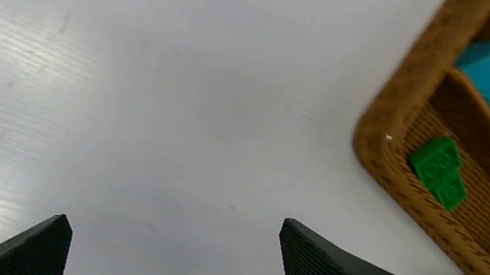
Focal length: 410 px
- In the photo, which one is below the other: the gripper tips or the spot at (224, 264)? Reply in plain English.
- The spot at (224, 264) appears below the gripper tips in the photo.
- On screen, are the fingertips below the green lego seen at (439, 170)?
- Yes.
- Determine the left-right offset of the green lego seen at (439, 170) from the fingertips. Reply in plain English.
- The lateral move that lines the hand up with the green lego seen at (439, 170) is 0.247 metres right.
